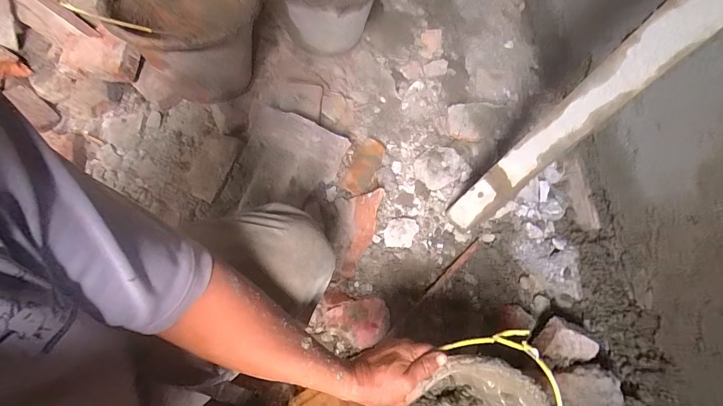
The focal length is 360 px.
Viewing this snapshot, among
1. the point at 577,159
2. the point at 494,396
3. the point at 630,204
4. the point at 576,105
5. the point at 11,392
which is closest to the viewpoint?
the point at 11,392

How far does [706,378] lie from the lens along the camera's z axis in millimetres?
534

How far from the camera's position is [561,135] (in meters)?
0.48

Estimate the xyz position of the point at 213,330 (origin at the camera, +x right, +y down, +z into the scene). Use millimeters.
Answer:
(-139, 120, 334)

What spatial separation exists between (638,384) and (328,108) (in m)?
0.76

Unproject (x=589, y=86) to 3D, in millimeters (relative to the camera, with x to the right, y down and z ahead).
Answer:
(272, -139, 424)

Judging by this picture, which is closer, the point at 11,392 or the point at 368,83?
the point at 11,392

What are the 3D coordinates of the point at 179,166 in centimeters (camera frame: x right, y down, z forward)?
(-38.3, -7.8, 74.9)

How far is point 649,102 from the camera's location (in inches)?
24.02

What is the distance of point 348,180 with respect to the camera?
74.1 cm

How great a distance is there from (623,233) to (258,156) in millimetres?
720

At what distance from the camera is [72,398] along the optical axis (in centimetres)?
23.8

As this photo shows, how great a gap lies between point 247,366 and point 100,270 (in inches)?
6.97

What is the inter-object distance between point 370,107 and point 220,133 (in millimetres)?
326

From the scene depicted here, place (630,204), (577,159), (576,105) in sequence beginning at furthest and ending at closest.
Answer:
1. (577,159)
2. (630,204)
3. (576,105)

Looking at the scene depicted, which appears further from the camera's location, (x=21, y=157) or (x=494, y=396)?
(x=494, y=396)

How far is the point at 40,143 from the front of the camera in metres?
0.21

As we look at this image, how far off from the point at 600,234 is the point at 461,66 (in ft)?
1.55

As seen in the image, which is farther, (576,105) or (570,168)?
(570,168)

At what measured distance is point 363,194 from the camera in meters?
0.72

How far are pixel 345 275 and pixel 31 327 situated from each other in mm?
511

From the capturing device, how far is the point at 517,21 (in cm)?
88.1

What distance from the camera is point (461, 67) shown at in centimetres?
83.1
